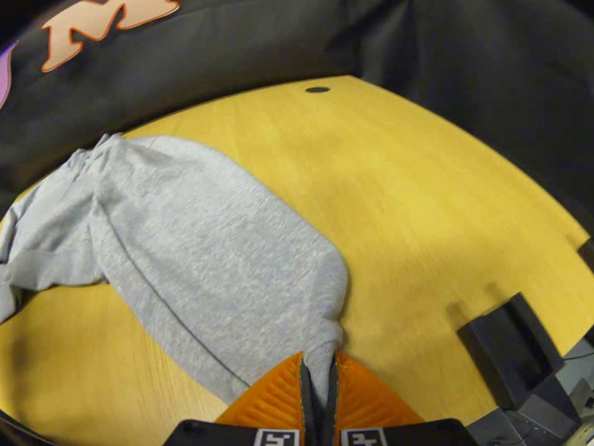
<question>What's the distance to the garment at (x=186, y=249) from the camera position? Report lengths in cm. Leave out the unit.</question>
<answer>21.9</answer>
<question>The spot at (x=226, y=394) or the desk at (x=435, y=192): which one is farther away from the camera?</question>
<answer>desk at (x=435, y=192)</answer>
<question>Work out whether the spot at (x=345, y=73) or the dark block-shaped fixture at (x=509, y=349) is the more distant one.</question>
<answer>spot at (x=345, y=73)</answer>
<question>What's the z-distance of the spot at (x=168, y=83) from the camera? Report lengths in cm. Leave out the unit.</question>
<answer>51.6</answer>
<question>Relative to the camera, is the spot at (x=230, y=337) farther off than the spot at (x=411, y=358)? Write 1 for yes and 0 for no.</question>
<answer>1</answer>
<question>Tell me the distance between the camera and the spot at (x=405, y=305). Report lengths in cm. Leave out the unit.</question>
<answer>15.8</answer>
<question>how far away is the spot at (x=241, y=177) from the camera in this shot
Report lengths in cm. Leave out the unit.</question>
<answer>27.2</answer>
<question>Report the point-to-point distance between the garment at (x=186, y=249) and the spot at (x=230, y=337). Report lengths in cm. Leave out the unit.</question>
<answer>10.1</answer>
